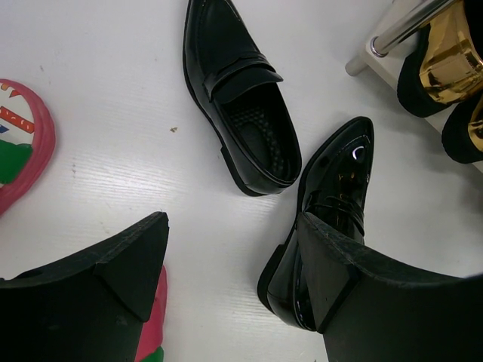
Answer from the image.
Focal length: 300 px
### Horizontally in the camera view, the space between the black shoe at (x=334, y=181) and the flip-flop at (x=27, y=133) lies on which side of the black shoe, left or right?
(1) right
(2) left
2

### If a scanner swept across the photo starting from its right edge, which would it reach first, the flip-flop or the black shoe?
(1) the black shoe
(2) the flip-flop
1

